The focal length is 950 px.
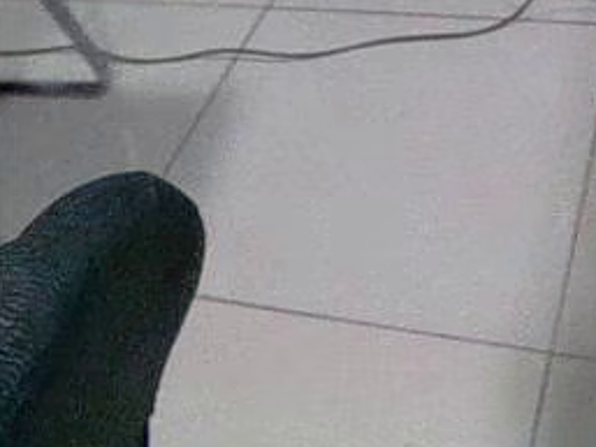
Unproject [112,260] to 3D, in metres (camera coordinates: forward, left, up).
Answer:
(0.080, 0.015, -0.003)

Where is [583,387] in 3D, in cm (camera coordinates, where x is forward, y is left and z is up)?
(87.4, -26.9, -15.6)

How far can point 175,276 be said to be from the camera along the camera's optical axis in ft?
0.325

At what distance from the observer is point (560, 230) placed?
0.985 meters

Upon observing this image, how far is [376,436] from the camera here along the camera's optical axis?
0.902 metres

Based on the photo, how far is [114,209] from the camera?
9.2 centimetres

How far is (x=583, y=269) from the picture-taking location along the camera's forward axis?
3.115ft

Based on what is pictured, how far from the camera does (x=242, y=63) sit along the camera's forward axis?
1.286 meters

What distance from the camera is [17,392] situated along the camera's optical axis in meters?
0.067

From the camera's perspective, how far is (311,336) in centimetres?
98.6

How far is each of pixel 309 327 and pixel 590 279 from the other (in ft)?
0.964

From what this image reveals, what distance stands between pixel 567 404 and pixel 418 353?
155mm

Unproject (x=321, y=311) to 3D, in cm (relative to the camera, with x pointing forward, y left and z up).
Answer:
(100.3, -2.6, -9.2)

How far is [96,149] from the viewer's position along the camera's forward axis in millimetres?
1252
